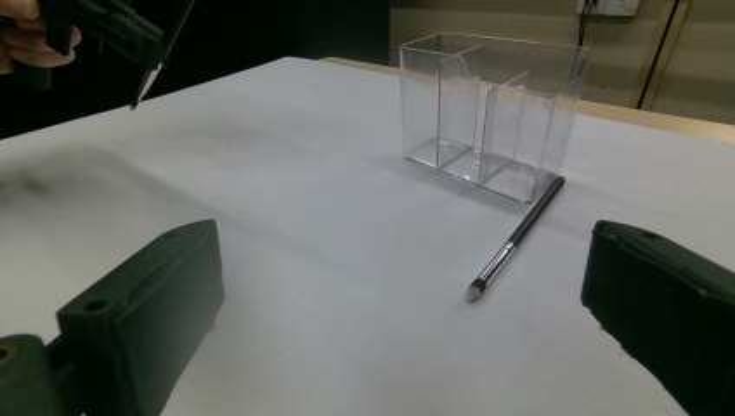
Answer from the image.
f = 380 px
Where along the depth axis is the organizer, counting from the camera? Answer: 25.6 cm
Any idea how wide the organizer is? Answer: 13.0 cm
